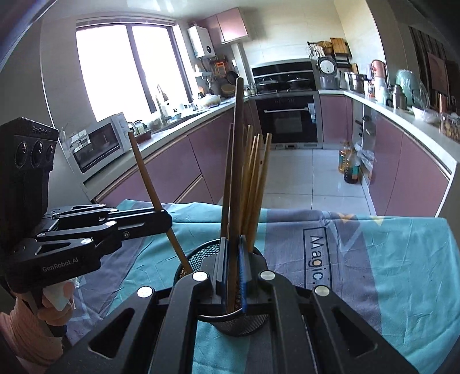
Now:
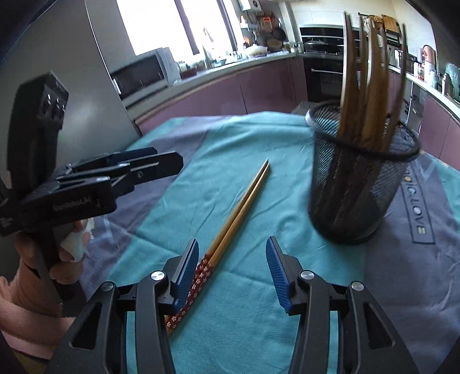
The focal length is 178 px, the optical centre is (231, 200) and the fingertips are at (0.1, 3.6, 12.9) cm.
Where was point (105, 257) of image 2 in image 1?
[88, 333]
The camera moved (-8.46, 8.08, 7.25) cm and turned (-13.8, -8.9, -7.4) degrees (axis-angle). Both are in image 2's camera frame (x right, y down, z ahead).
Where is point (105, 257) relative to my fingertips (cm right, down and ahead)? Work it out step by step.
Match in image 1: (88, 333)
Lens distortion: too large to triangulate
Estimated depth ≈ 18.1 cm
Right of the camera ≈ -16.5 cm
Down from the camera ≈ 7.6 cm
Offset = (right, down, depth) - fingertips = (-16.5, 7.6, 18.1) - (0.1, 3.6, 12.9) = (-16.6, 4.0, 5.2) cm
Would the fingertips close on that exact spot? no
